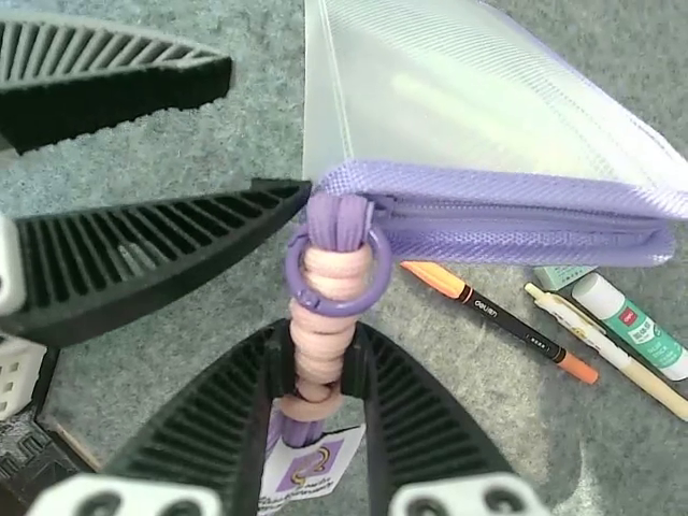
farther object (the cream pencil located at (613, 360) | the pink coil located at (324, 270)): The cream pencil.
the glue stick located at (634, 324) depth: 11in.
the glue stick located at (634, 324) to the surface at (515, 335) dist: 3in.
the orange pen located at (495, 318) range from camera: 11in.
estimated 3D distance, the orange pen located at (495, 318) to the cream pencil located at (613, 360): 3in.
